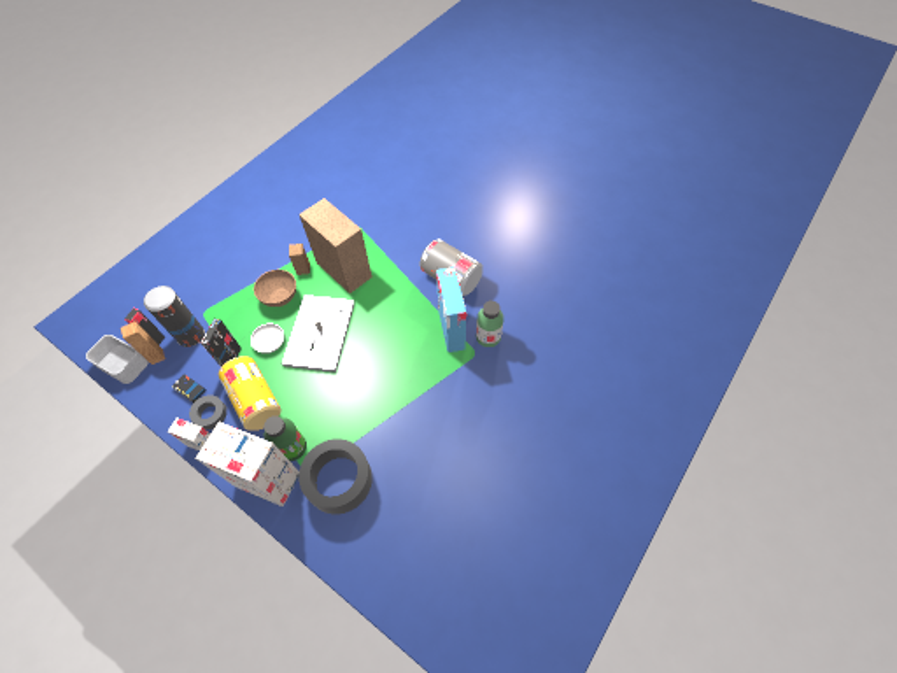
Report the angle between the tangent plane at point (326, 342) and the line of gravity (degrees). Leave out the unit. 90
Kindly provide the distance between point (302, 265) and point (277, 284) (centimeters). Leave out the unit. 6.4
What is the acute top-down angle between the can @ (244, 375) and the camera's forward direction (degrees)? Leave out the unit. 33
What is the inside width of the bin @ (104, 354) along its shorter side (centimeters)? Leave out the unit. 5.4
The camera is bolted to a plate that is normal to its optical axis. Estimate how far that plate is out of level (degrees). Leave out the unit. 30
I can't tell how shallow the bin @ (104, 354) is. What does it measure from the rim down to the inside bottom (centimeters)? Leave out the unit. 3.7
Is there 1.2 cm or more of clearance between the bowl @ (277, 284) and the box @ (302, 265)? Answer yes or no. yes
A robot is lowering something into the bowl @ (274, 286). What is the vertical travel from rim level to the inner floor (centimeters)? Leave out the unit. 3.6
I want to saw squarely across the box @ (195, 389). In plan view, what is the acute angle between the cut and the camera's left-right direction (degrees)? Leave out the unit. 56
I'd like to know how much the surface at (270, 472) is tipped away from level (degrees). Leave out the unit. 90
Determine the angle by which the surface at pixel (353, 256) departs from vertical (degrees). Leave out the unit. 0
